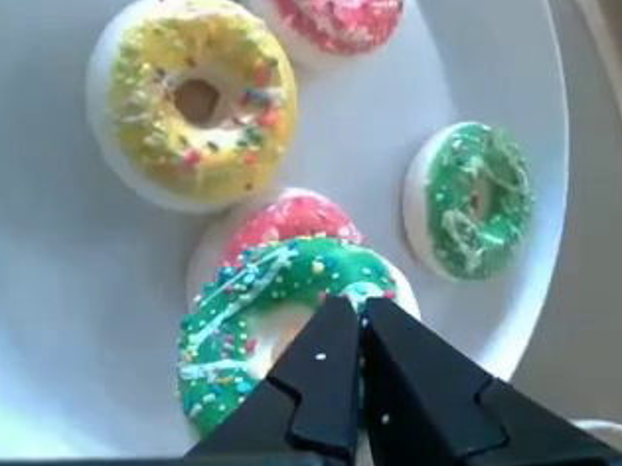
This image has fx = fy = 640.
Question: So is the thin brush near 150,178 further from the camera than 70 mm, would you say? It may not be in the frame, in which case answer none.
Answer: none

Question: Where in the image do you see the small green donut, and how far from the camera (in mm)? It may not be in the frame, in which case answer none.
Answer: 472,196, 192 mm

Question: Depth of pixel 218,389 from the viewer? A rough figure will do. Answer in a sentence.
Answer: It's 122 mm away.

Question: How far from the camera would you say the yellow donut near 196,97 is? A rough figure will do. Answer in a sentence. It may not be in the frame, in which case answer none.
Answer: I'd say 142 mm.

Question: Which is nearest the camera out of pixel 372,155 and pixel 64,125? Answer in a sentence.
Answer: Pixel 64,125 is nearer.

